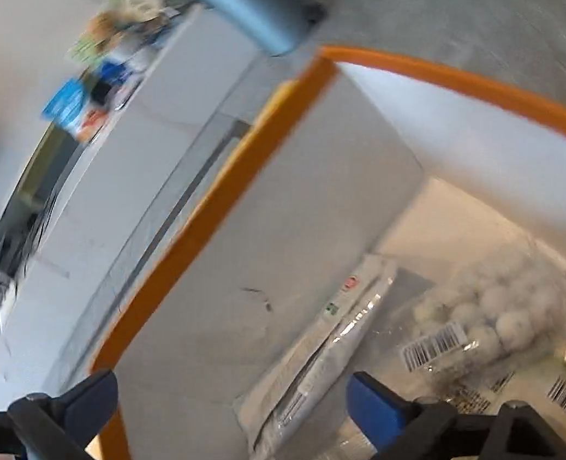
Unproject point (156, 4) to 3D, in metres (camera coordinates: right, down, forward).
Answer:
(-0.451, -0.882, 1.353)

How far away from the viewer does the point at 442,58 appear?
85.0 centimetres

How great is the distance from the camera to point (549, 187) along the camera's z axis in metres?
0.129

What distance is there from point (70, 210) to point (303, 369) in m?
1.397

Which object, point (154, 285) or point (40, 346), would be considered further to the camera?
point (40, 346)

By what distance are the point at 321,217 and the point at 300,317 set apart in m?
0.064

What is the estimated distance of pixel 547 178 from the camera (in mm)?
125

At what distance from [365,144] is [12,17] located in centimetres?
163.1

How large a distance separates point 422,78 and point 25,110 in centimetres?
166.2

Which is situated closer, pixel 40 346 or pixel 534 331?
pixel 534 331

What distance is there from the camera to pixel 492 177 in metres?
0.168

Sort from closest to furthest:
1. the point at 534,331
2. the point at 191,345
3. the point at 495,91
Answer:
the point at 495,91
the point at 534,331
the point at 191,345

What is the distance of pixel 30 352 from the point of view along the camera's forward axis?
1.477 meters

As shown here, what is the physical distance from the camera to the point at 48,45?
1.290m

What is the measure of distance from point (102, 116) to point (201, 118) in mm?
393

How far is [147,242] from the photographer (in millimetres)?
1407

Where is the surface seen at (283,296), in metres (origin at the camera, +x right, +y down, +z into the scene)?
(0.000, 0.036, 0.224)

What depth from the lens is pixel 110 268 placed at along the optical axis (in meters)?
1.531

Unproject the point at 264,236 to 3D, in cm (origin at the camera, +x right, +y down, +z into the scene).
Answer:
(-0.9, 0.3, 20.0)

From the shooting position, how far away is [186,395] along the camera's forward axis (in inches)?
8.89

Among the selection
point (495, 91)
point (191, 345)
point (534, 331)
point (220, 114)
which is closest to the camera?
point (495, 91)

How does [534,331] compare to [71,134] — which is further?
[71,134]

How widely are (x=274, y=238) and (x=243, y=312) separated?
0.045 metres
